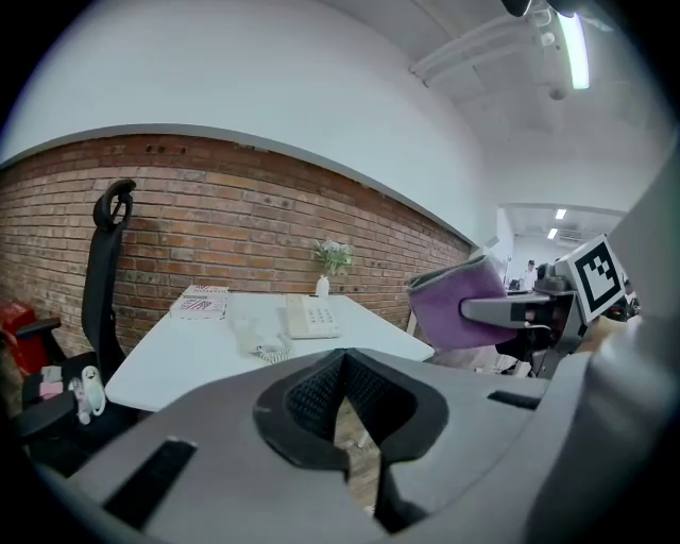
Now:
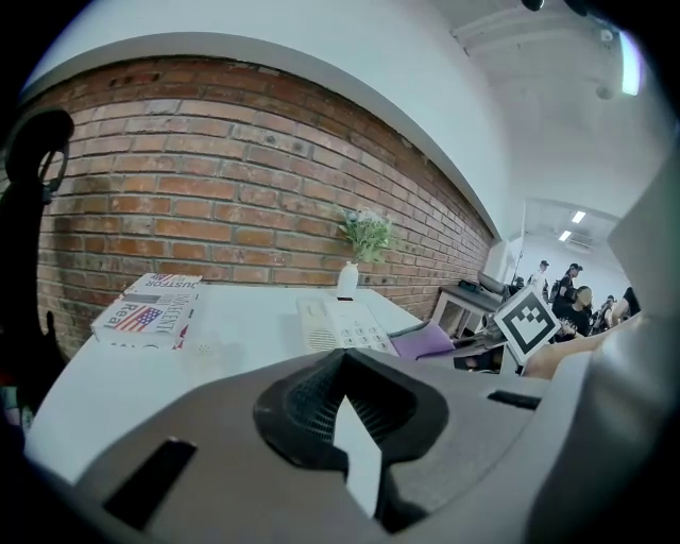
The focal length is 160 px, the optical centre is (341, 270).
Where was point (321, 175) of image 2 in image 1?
[301, 220]
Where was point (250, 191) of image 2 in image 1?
[257, 234]
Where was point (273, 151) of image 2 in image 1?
[270, 208]
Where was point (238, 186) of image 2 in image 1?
[250, 231]
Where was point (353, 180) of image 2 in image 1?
[323, 220]
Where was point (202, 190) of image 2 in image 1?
[227, 234]
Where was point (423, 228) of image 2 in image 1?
[386, 247]
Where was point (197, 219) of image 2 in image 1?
[224, 252]
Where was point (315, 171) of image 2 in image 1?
[297, 218]
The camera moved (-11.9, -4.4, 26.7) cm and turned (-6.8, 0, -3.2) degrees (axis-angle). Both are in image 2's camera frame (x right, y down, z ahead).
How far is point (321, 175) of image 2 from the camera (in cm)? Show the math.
Match in image 1: (301, 220)
Lens distortion: too large to triangulate
Depth ≈ 47.7 cm
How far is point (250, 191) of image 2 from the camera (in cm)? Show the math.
Match in image 1: (257, 234)
Lens distortion: too large to triangulate
Depth ≈ 39.2 cm
